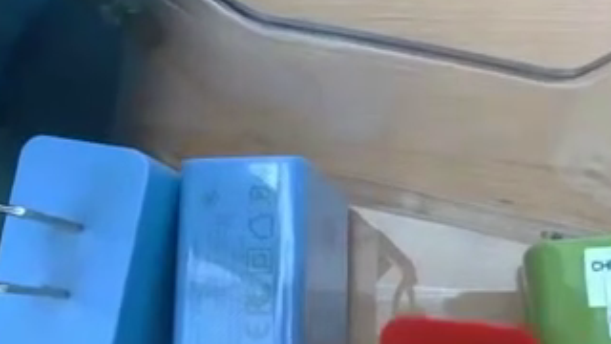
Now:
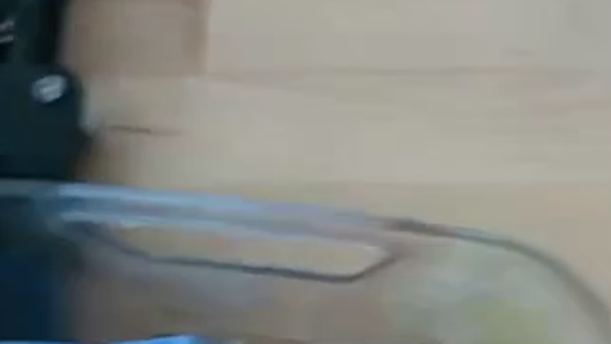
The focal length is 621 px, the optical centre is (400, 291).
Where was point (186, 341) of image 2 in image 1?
[287, 166]
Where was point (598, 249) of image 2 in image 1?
out of view
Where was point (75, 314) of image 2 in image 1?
[150, 135]
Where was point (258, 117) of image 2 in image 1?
out of view
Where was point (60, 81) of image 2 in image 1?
out of view
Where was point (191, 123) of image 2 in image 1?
out of view
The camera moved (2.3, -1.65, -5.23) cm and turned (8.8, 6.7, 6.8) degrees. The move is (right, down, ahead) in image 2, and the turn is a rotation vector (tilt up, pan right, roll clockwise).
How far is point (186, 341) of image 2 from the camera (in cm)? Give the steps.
Same point in image 1: (287, 166)
Lens distortion: small
Corrected for the turn = (287, 166) rotated by (-8.8, -6.7, -6.8) degrees = (204, 279)
Disparity in y = 279 - 341 = -62 px
Pixels from centre = 279 - 291 = -12 px
Depth = (focal length · move down - pixels from centre · move ahead) / disparity = (621 · (-1.65) - (-12) · (-5.23)) / (-62) = (-1024.65 - 62.76) / (-62) = -1087.41 / (-62) = 17.5 cm
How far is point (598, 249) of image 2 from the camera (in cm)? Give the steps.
Same point in image 1: out of view, so can't triangulate
Estimated depth ≈ 22.7 cm
